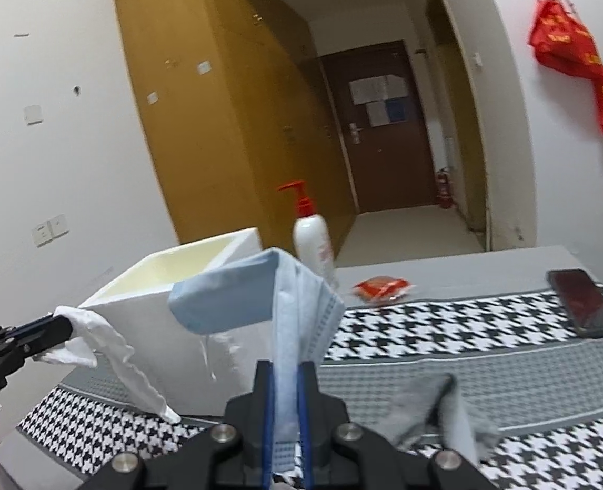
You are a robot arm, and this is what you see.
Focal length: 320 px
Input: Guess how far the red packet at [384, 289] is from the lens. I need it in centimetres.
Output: ~46.3 centimetres
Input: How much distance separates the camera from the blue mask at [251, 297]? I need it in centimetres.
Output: ~14.2 centimetres
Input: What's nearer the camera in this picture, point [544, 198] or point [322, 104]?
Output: Point [544, 198]
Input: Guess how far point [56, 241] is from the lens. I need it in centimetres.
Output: ~105.5 centimetres
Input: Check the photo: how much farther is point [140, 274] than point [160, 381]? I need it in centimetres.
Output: ~9.3 centimetres
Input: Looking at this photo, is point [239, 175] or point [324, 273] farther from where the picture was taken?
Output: Point [239, 175]
